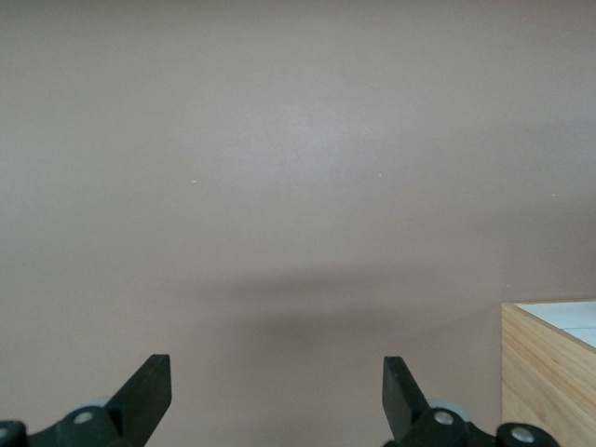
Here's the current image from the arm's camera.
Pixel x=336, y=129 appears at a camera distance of 21 inches.
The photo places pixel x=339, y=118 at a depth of 20 inches.
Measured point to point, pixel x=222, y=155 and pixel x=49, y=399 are 19 inches apart.
